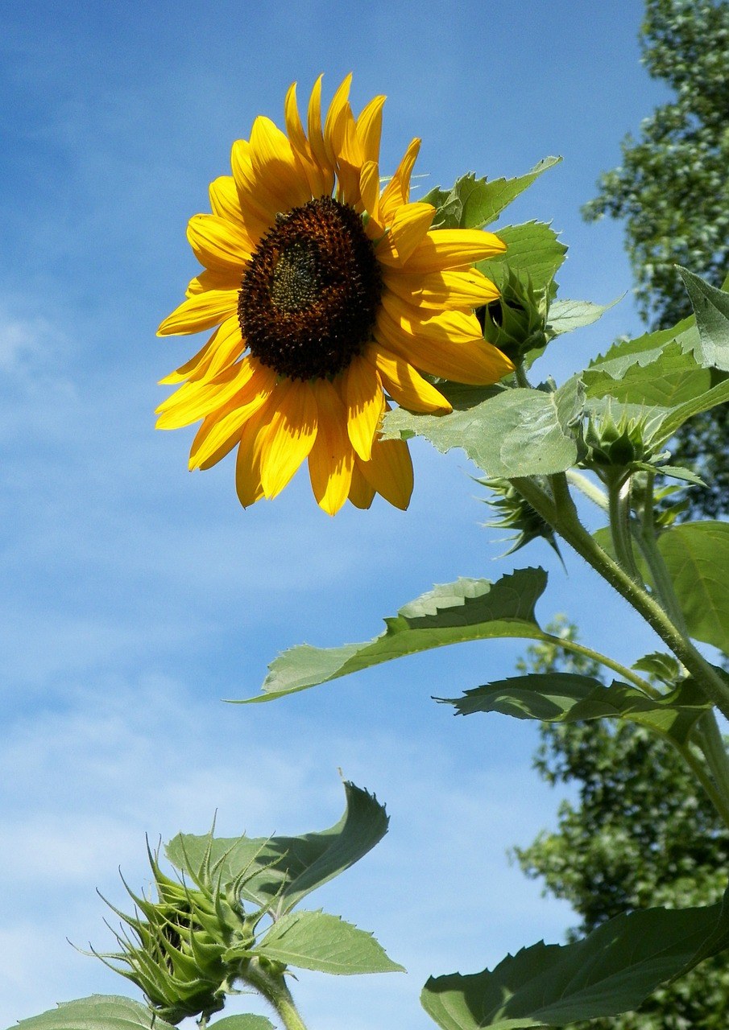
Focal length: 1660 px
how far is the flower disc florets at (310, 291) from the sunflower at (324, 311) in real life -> Approx. 13 millimetres
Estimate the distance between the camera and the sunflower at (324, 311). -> Approx. 673 millimetres
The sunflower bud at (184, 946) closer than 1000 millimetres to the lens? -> Yes
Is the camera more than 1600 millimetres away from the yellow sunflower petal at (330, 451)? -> No
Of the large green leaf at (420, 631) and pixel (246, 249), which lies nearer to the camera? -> The large green leaf at (420, 631)
